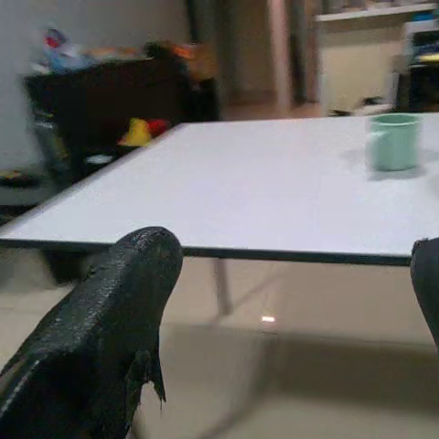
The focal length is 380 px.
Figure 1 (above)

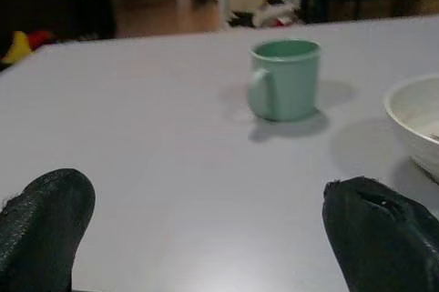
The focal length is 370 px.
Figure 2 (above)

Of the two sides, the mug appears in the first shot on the right.
